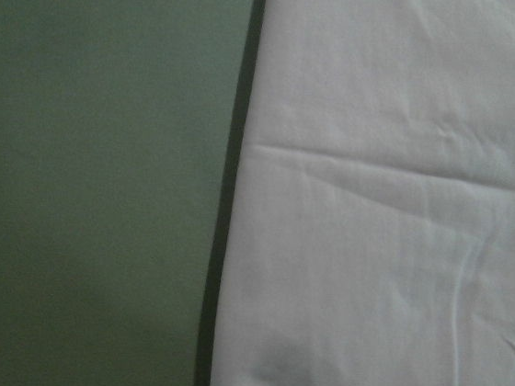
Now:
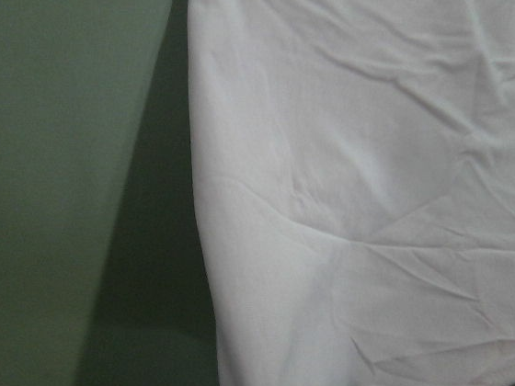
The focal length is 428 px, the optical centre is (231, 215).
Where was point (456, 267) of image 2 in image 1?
out of view
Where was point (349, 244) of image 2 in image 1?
out of view
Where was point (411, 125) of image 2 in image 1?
out of view
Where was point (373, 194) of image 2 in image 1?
out of view
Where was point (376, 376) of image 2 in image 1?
out of view
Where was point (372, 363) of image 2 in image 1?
out of view
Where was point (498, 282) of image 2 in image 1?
out of view
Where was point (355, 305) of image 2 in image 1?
out of view
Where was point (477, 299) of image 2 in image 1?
out of view
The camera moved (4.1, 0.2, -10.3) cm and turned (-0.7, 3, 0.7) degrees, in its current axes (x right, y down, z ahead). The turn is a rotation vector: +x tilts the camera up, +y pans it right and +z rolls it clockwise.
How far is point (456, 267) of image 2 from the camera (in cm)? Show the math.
In image 1: out of view, so can't triangulate
Depth ≈ 29.1 cm
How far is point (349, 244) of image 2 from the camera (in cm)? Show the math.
In image 1: out of view, so can't triangulate
Depth ≈ 27.3 cm
